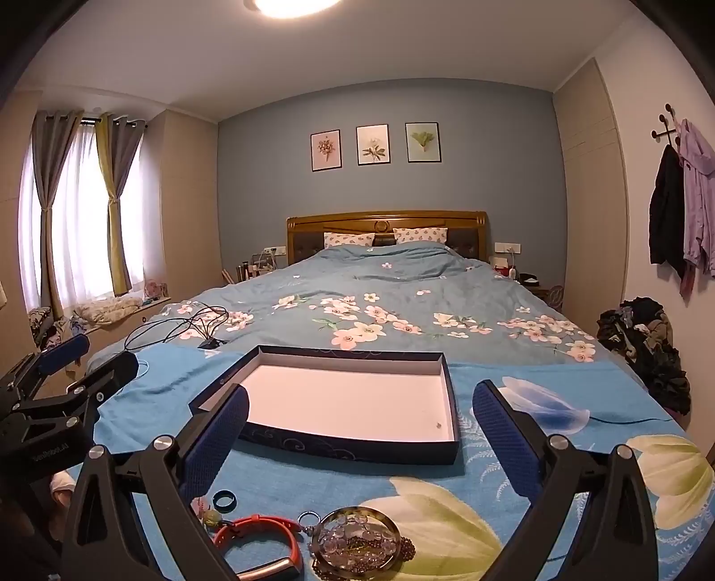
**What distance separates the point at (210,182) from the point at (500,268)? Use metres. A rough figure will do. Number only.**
3.1

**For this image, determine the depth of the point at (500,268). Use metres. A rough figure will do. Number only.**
2.2

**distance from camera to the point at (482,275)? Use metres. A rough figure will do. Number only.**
1.5

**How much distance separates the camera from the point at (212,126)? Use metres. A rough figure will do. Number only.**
2.3

